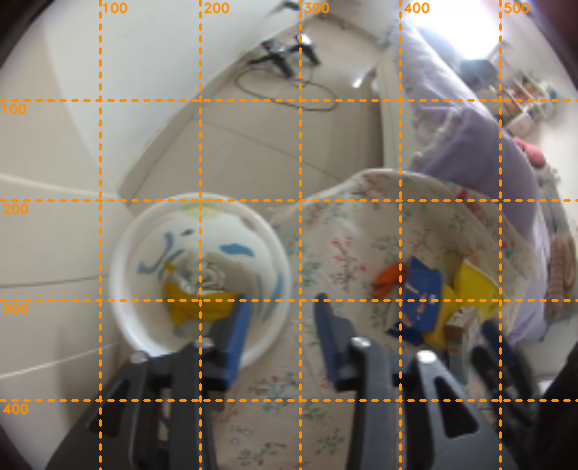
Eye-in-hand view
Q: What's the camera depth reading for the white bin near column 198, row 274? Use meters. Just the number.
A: 0.320
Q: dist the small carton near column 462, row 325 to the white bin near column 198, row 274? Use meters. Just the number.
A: 0.378
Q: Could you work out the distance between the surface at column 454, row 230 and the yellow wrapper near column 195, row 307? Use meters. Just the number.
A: 0.404
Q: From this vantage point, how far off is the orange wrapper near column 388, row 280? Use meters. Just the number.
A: 0.231
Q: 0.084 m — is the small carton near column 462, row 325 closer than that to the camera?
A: nope
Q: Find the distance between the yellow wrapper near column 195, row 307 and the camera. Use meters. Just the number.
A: 0.308
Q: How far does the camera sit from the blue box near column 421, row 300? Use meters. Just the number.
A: 0.234
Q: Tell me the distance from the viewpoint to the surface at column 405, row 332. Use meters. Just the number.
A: 0.221
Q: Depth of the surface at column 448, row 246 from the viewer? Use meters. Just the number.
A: 0.279
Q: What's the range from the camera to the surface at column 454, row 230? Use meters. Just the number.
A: 0.252
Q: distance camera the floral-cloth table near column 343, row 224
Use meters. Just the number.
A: 0.243
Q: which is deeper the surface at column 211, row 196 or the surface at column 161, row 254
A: surface at column 161, row 254
